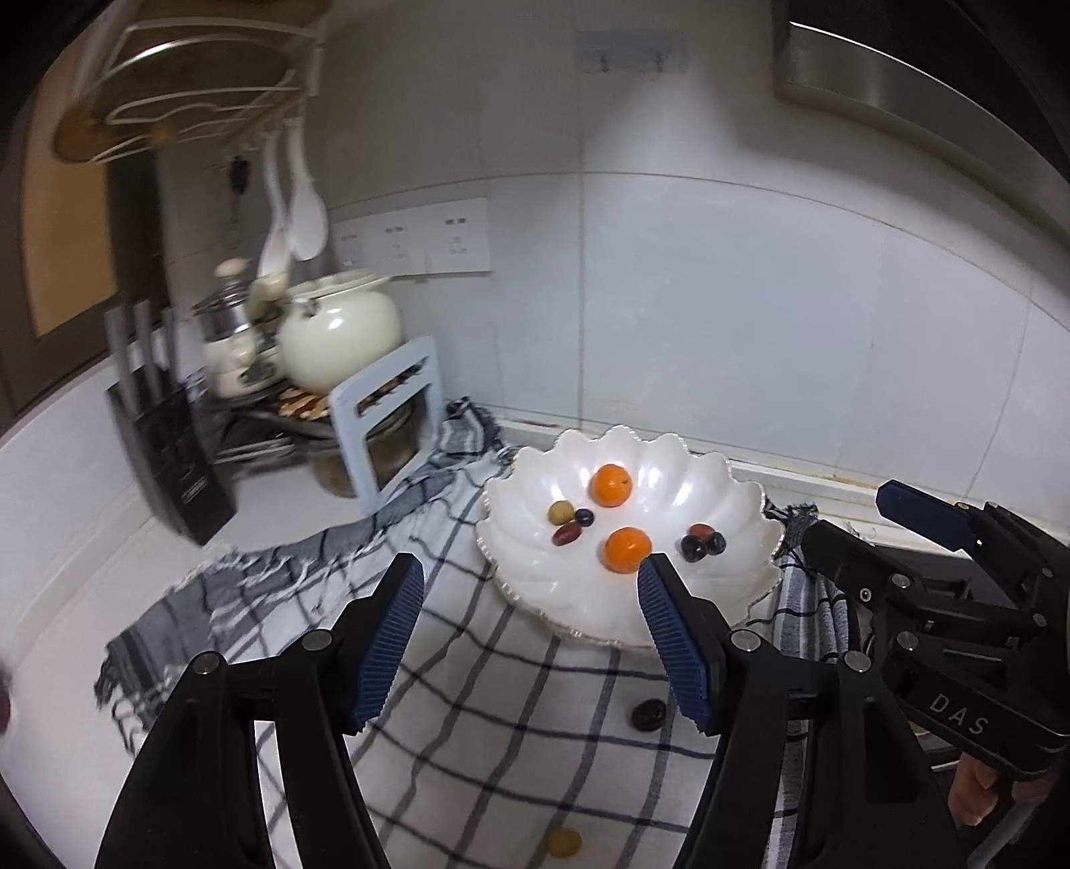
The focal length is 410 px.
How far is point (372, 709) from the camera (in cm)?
6.9
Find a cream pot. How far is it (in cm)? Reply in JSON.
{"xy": [340, 324], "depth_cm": 39.2}
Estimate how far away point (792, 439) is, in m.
0.41
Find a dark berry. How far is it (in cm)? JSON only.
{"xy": [693, 547], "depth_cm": 36.6}
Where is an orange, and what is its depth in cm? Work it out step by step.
Pixel: (610, 484)
Edges: (611, 464), (611, 507)
Apparent span = 507 - 464 = 43 px
Physical span ≈ 4.6 cm
Distance from the camera = focal length · physical span / apparent span = 410 · 4.6 / 43 = 43.9 cm
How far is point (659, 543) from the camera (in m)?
0.40
